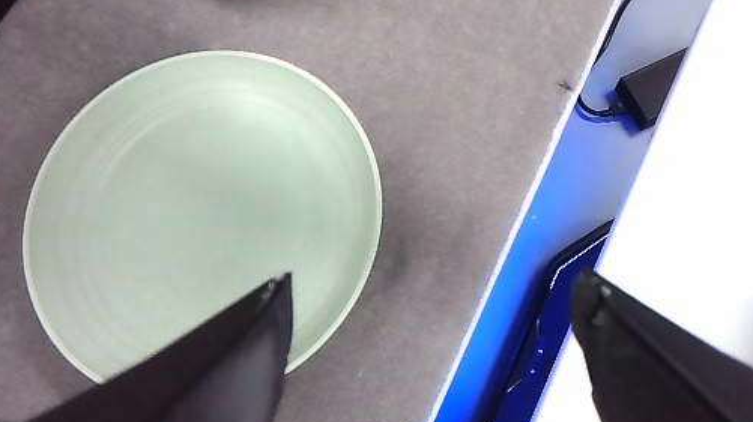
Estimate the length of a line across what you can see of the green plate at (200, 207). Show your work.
Actual span ≈ 20.0 cm
Edge pixels: (24, 223), (382, 203)
Span in pixels = sqrt((382 - 24)^2 + (223 - 203)^2) = 359 px
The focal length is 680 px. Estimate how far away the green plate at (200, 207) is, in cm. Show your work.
Depth = focal length * actual span / span in pixels = 680 * 20.0 / 359 = 37.9 cm
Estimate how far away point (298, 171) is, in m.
0.406
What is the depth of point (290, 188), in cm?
40.4
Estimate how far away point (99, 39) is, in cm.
44.5
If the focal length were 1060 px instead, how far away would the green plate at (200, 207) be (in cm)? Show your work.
Depth = focal length * actual span / span in pixels = 1060 * 20.0 / 359 = 59.1 cm
